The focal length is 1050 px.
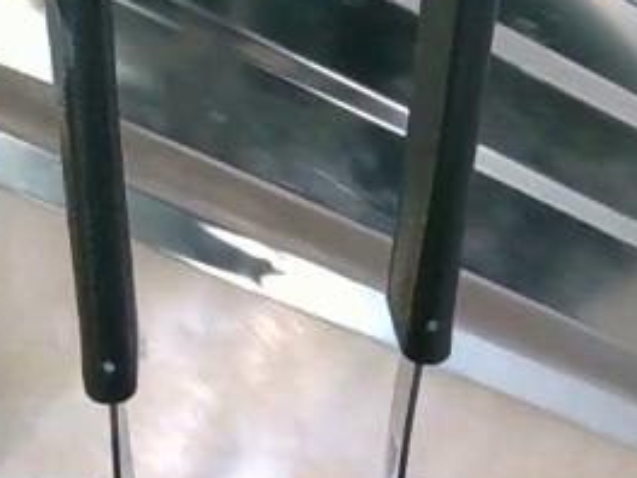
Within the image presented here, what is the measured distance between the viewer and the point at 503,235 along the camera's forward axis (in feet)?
0.752

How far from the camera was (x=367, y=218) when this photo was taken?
0.223m

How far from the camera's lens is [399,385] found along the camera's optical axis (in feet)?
0.765

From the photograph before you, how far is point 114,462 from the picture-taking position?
22.4cm

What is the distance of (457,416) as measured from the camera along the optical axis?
239mm

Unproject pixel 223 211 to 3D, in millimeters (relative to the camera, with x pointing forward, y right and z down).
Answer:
(213, -19, -5)

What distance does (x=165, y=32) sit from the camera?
0.679 feet

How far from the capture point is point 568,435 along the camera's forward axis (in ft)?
0.803

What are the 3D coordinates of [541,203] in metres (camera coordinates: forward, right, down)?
(0.229, 0.048, -0.007)

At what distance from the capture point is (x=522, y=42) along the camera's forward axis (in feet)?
0.721

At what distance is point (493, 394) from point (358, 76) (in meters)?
0.079

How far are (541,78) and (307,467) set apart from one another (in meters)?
0.099

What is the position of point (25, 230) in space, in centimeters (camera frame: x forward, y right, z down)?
(21.2, -5.9, -0.1)

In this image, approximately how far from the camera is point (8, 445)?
0.728 ft
